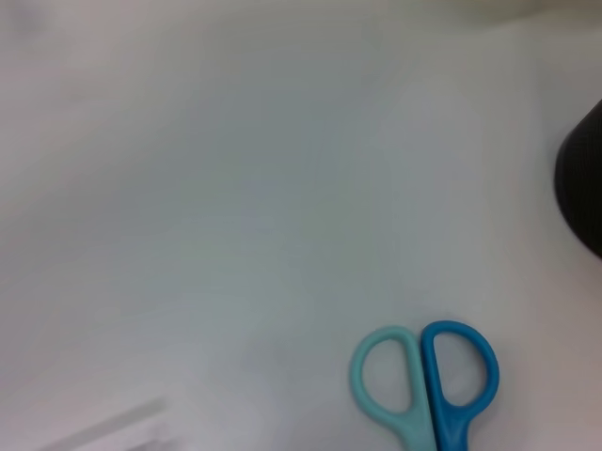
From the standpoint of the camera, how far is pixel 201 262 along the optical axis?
8.69 inches

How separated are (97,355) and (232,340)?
0.158 ft

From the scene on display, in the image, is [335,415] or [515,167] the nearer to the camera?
[335,415]

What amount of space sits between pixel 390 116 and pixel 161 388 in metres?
0.146

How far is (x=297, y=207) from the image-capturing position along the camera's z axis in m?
0.232

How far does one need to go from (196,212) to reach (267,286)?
1.65 inches

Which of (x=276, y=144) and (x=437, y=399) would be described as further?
(x=276, y=144)

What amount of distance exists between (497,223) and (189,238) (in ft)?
0.409

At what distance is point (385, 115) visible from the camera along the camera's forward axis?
0.251 meters

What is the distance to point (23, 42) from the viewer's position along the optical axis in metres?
0.253

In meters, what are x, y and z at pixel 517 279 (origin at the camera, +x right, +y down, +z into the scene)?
(0.083, 0.021, 0.226)

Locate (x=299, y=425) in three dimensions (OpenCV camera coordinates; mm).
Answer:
(-3, 70, 201)

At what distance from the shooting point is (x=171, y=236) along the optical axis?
0.224 meters

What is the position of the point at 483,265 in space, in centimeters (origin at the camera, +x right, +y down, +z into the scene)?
(7.0, 1.5, 22.7)

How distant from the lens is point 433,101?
0.254 meters

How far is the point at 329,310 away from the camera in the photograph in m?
0.216

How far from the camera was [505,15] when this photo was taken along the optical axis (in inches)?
10.81

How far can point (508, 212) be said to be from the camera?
23.6 cm

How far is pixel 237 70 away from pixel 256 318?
112mm

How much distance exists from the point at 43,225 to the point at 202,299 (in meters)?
0.069
